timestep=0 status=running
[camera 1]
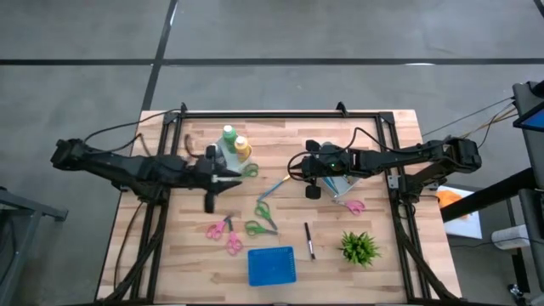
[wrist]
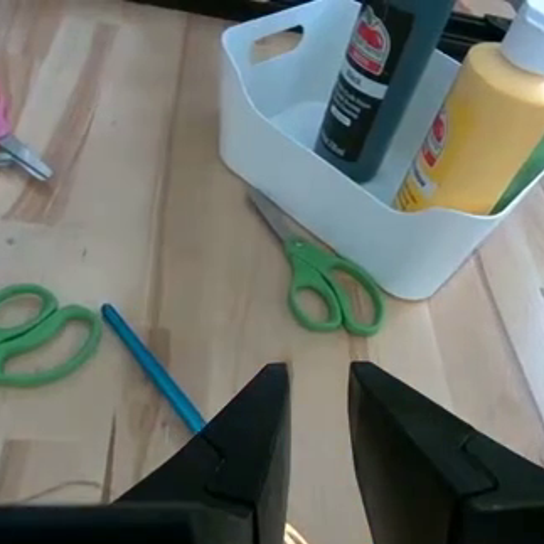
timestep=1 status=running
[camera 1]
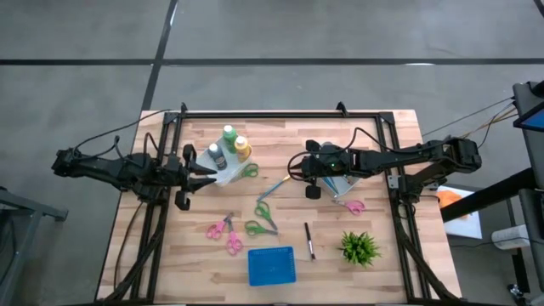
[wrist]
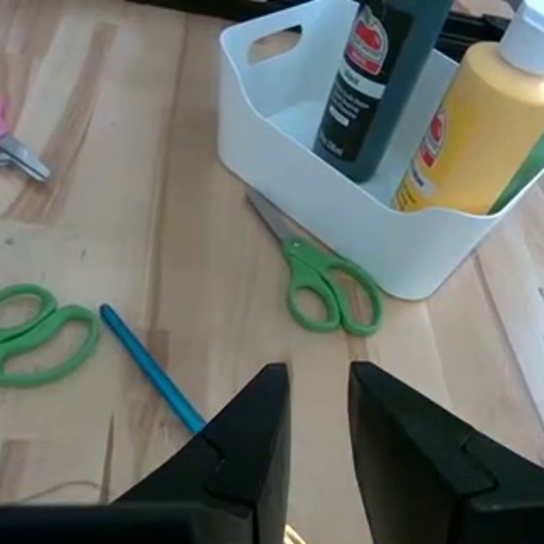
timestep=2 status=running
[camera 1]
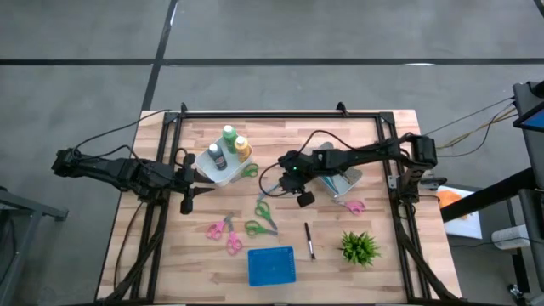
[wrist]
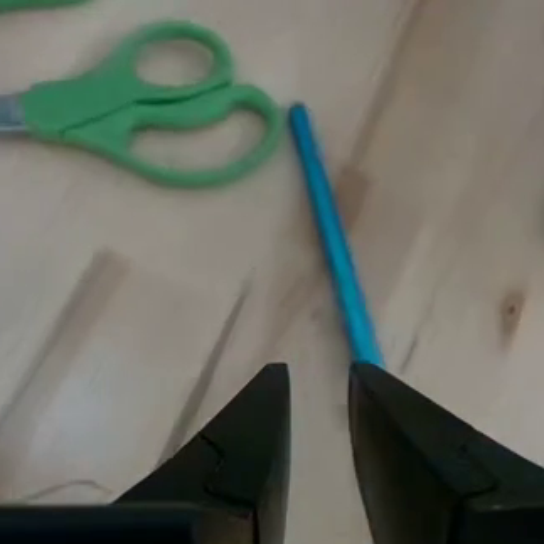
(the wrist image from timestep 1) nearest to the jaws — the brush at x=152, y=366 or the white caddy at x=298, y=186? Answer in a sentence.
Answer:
Considering the brush at x=152, y=366 and the white caddy at x=298, y=186, the one nearest the gripper tips turns out to be the brush.
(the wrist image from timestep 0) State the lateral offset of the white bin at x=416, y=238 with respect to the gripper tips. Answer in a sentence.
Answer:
Compared with the fingertips, the white bin at x=416, y=238 sits off to the side by 6.4 centimetres right.
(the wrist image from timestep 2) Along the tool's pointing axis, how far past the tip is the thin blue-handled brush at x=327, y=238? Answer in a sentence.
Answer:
The remaining forward travel before the fingers are even with the thin blue-handled brush at x=327, y=238 is 7.5 centimetres.
